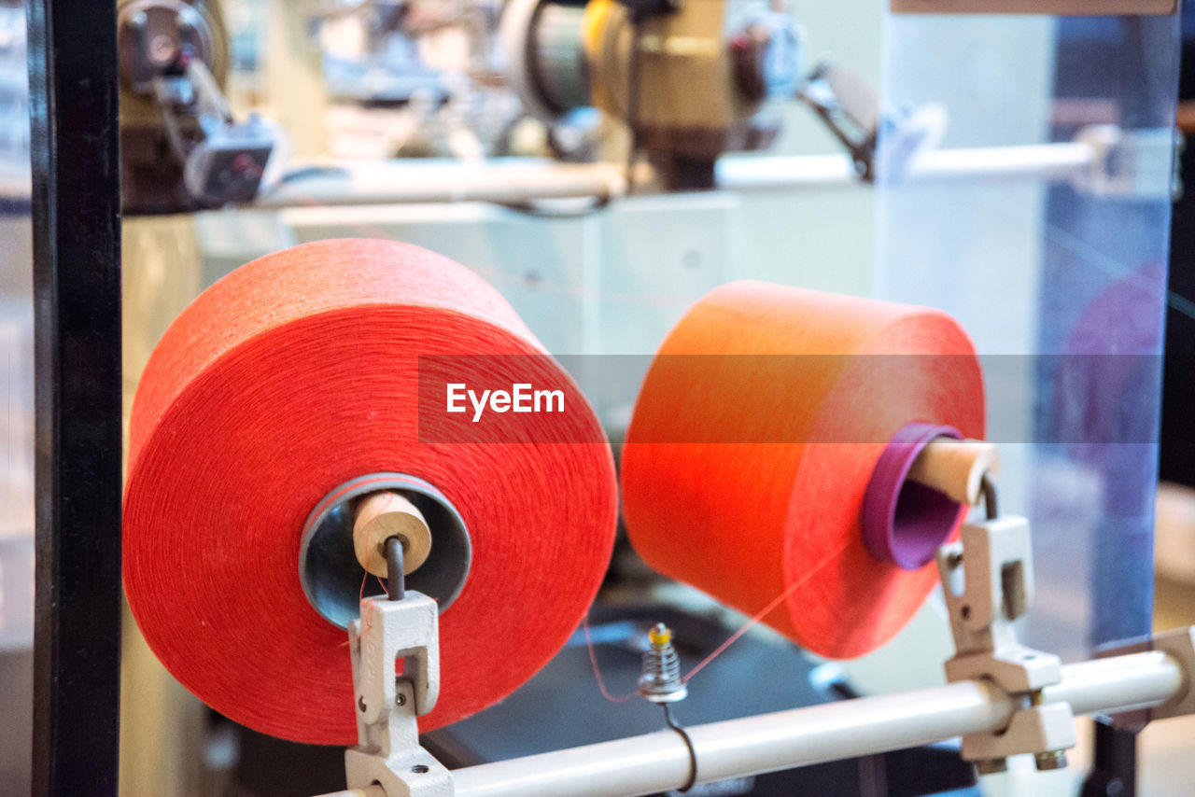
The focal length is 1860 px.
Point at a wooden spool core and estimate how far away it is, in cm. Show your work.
Pixel: (956, 468)
Edge pixels: (908, 471), (999, 465)
Span in pixels = √((999 - 908)² + (471 - 465)²) = 91 px
Actual span ≈ 4.2 cm
Distance from the camera = focal length · actual span / span in pixels = 1860 · 4.2 / 91 = 85.8 cm
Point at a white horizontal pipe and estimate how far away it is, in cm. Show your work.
Pixel: (614, 186)
Edge pixels: (256, 203), (1092, 156)
Span in pixels = √((1092 - 256)² + (203 - 156)²) = 837 px
Actual span ≈ 66.1 cm
Distance from the camera = focal length · actual span / span in pixels = 1860 · 66.1 / 837 = 146.9 cm
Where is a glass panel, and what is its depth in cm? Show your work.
Pixel: (1048, 278)
Edge pixels: (1015, 20), (1101, 642)
Span in pixels = √((1101 - 1015)² + (642 - 20)²) = 628 px
Actual span ≈ 37.7 cm
Distance from the camera = focal length · actual span / span in pixels = 1860 · 37.7 / 628 = 111.7 cm
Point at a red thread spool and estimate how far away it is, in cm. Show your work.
Pixel: (318, 430)
Edge pixels: (135, 420), (605, 563)
Span in pixels = √((605 - 135)² + (563 - 420)²) = 491 px
Actual span ≈ 19.8 cm
Distance from the camera = focal length · actual span / span in pixels = 1860 · 19.8 / 491 = 75.0 cm
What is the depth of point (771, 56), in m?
1.357
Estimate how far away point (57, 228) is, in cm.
69.1
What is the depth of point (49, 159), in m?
0.689
